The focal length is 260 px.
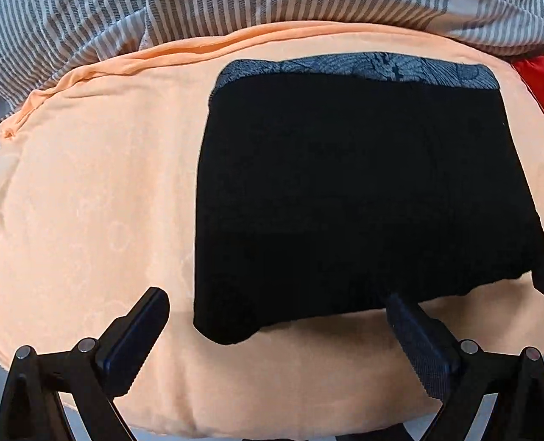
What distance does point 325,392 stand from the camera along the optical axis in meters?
0.19

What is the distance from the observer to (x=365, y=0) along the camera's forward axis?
0.21m

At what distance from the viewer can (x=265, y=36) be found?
26.3 centimetres

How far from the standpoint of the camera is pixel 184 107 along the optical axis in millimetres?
262

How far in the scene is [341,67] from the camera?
15.9 centimetres

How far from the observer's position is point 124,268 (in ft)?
0.74

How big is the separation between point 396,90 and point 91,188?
31.3 cm

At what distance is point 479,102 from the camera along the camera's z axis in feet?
0.45

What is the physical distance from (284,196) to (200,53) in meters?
0.26

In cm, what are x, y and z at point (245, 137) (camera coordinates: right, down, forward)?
(-1.6, -4.9, 14.9)

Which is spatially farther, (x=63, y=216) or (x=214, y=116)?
(x=63, y=216)

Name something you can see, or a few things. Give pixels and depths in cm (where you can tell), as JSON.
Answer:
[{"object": "black pants", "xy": [359, 188]}, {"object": "grey-blue patterned waistband", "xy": [359, 65], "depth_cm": 16.0}, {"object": "peach blanket", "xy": [83, 201], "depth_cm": 24.0}]

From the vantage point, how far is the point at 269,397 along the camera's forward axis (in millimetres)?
189

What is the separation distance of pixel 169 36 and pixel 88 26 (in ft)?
0.39

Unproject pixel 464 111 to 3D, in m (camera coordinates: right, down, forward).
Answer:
(0.141, -0.079, 0.141)

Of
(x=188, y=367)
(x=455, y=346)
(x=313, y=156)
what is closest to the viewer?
(x=455, y=346)

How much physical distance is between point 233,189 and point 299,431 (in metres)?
0.22

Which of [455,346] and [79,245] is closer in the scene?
[455,346]
